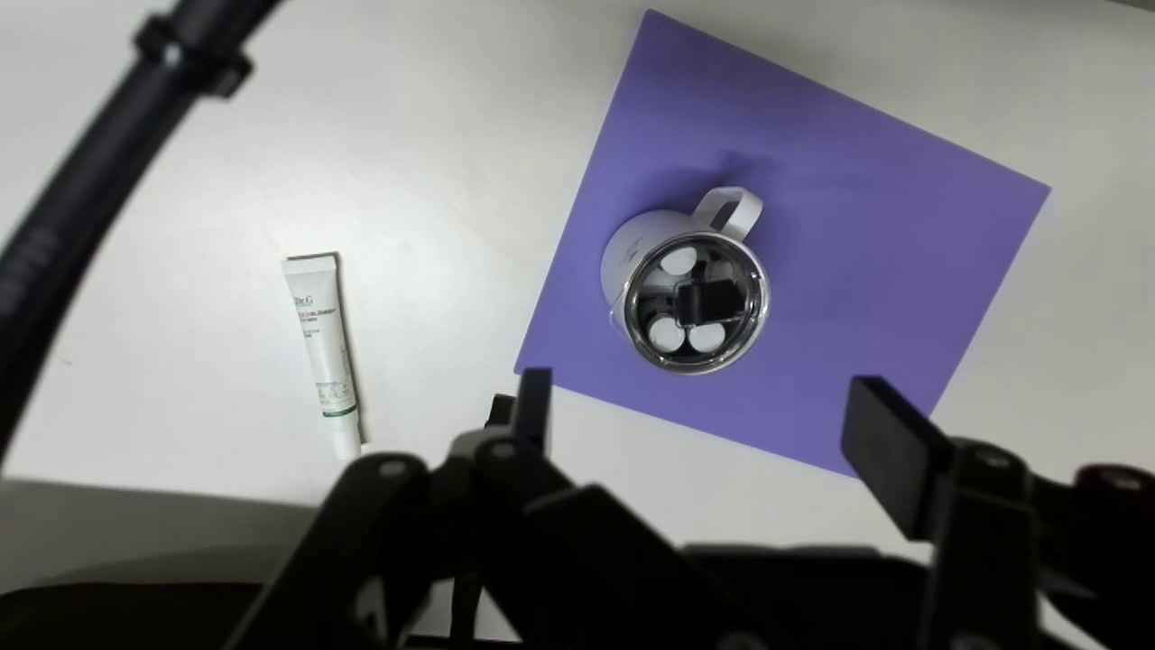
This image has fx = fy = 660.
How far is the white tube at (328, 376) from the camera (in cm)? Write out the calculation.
Physical size: about 14.4 cm
Edges: (310, 256), (341, 459)
Apparent size = sqrt((341 - 310)^2 + (459 - 256)^2) = 205 px
Depth = focal length * physical size / apparent size = 660 * 14.4 / 205 = 46.4 cm
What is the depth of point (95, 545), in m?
0.490
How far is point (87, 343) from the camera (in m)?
0.446
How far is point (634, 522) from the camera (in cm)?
9.3
